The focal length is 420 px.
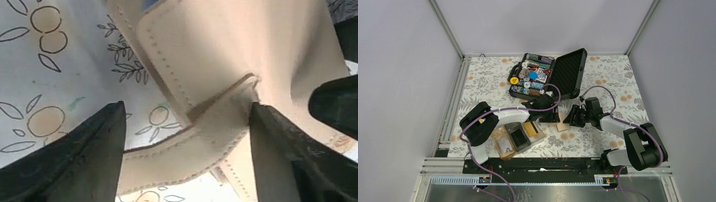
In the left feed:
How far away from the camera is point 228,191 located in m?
0.207

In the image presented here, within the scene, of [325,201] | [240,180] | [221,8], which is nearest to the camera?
[325,201]

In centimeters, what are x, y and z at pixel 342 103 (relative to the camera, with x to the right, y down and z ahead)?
(5.7, 0.1, 14.5)

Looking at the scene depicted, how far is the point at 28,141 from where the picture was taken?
15.1 centimetres

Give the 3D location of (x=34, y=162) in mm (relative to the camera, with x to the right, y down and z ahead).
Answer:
(-31, 13, 93)

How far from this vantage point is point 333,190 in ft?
0.237

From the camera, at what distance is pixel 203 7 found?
12.6 centimetres

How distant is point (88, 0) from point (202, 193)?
0.106 m

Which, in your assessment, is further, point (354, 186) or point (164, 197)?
point (164, 197)

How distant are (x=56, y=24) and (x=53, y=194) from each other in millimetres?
77

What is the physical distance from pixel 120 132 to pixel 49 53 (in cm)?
3.6

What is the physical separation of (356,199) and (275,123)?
5.6cm

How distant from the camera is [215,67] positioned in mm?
138

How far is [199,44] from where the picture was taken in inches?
5.19

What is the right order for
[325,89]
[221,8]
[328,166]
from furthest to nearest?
[325,89]
[221,8]
[328,166]

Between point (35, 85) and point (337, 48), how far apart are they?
12.4 cm

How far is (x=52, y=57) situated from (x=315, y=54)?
99mm

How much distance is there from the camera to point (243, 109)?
150 mm

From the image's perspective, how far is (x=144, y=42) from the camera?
0.126m

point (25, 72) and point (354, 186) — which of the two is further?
point (25, 72)

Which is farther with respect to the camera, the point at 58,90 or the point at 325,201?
the point at 58,90

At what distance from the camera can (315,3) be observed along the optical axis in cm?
15.6

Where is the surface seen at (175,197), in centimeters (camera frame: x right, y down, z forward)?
(-0.1, 4.3, 19.3)
